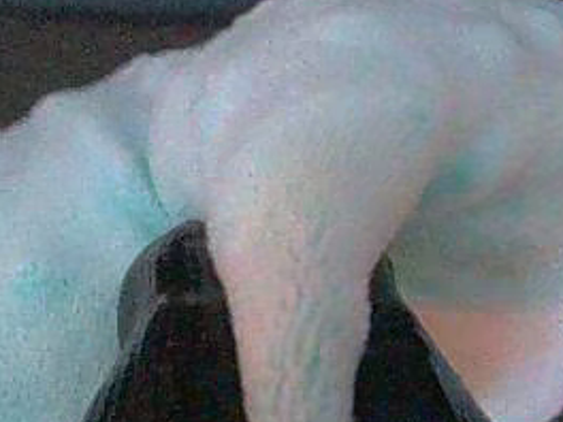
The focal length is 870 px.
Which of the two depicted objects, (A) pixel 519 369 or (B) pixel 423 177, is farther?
(A) pixel 519 369

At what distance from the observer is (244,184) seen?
7.6cm

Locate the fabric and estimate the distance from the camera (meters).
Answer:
(303, 252), 0.071 meters

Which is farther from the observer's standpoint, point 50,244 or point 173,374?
point 50,244

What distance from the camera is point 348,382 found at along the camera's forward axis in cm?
6.8

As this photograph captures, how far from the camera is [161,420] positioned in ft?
0.205

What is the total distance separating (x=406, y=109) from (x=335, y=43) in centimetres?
1.6

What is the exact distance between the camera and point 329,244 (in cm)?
7.2

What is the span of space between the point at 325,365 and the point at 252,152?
22mm

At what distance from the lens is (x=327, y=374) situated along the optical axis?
0.223 ft

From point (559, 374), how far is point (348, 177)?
8.0 centimetres

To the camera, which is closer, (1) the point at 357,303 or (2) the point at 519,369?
(1) the point at 357,303

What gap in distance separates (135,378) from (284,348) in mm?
12

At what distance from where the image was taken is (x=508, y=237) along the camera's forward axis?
12.9 centimetres

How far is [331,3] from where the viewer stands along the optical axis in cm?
11.5

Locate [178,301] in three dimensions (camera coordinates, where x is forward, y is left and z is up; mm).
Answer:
(70, 9, -8)

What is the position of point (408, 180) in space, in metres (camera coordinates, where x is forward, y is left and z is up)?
(0.085, -0.012, 0.003)

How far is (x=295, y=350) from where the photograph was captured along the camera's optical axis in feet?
0.224
